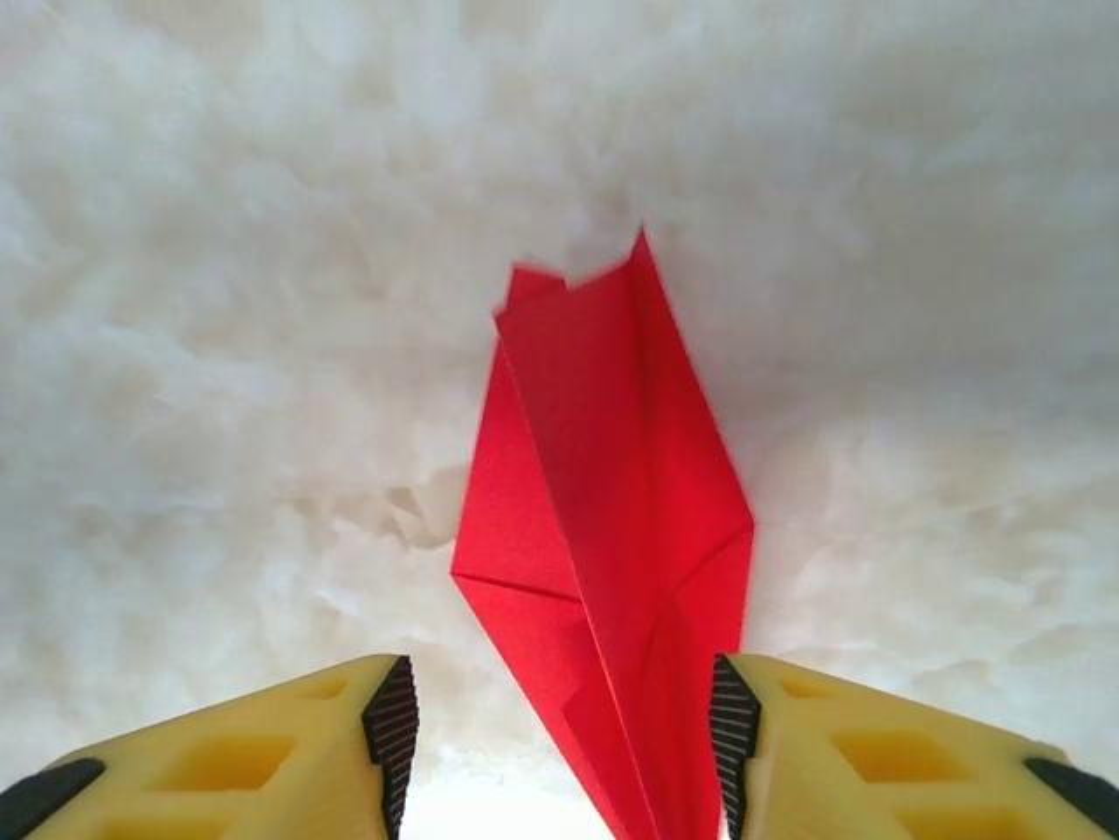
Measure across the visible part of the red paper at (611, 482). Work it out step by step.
Actual size ≈ 16.3 cm
Endpoints: (575, 775), (642, 233)
Size in pixels = √((642 − 575)² + (775 − 233)²) = 546 px
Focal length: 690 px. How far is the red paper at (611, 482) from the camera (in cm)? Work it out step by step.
Depth = focal length × actual size / size in pixels = 690 × 16.3 / 546 = 20.6 cm
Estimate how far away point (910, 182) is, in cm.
19.0
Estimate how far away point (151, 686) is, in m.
0.25
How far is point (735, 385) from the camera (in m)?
0.20
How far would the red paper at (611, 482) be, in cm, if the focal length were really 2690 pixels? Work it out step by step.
Depth = focal length × actual size / size in pixels = 2690 × 16.3 / 546 = 80.3 cm
